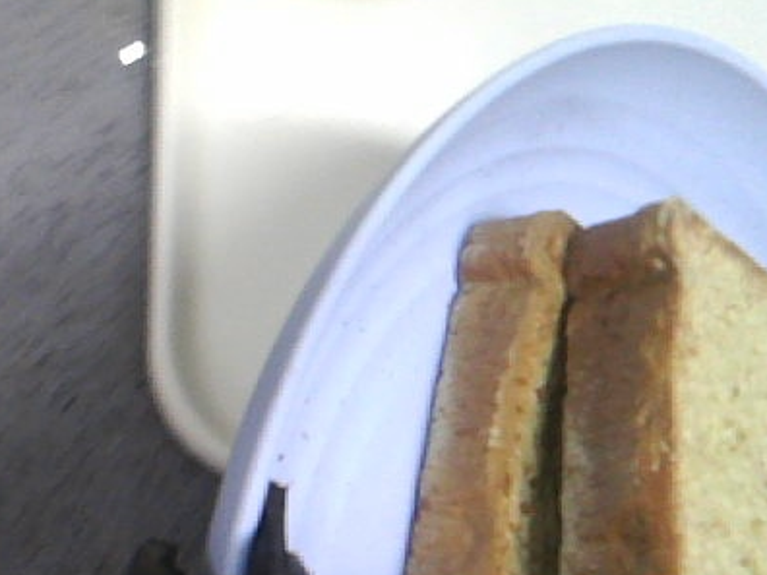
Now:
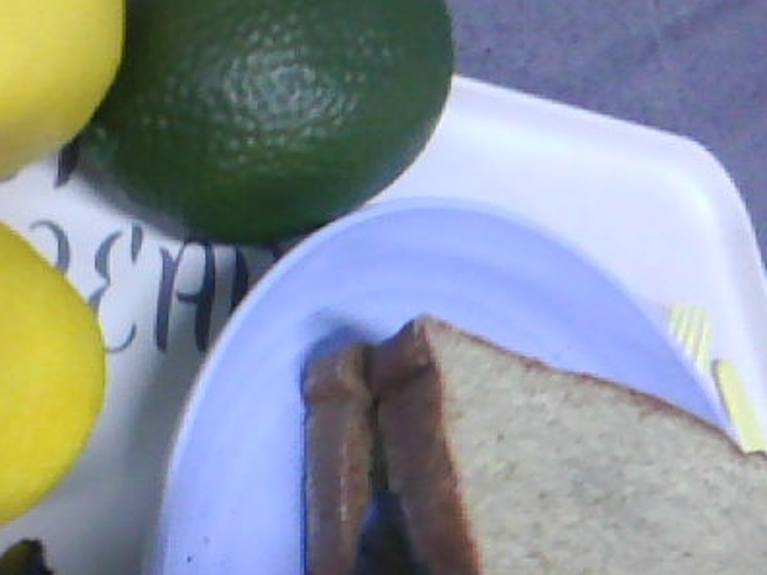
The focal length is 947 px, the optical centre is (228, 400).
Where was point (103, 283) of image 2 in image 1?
out of view
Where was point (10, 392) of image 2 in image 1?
out of view
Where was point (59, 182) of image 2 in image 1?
out of view
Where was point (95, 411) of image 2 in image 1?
out of view
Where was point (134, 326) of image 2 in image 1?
out of view
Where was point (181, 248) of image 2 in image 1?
out of view
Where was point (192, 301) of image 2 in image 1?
out of view
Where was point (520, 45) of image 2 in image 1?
out of view
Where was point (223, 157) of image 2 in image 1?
out of view
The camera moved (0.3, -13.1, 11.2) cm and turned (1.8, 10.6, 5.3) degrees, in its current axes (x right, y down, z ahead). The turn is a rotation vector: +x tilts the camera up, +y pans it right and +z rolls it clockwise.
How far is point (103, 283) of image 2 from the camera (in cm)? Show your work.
Same point in image 1: out of view, so can't triangulate
Depth ≈ 21.9 cm
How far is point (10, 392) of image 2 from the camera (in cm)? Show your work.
Same point in image 1: out of view, so can't triangulate
Depth ≈ 14.5 cm
